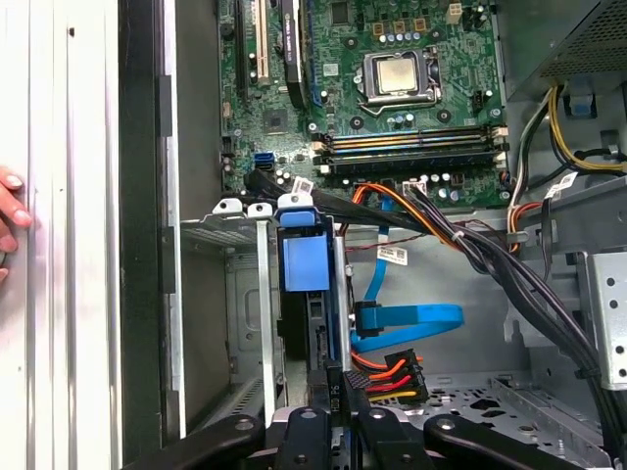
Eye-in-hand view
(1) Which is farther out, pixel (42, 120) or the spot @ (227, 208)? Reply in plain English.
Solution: The more distant is pixel (42, 120).
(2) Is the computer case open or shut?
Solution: The computer case is open.
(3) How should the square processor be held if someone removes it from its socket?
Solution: Gently, by its edges
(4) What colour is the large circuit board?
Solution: Green
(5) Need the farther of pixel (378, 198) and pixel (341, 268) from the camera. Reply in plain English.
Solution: Pixel (378, 198) is further away.
